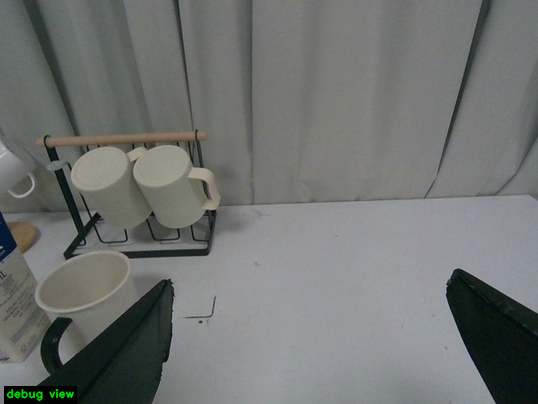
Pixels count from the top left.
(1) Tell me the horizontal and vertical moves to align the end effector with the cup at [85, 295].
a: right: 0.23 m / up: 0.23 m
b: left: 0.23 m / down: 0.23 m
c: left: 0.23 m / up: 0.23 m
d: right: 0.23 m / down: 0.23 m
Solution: b
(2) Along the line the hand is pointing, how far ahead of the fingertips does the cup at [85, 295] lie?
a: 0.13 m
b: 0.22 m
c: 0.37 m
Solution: b
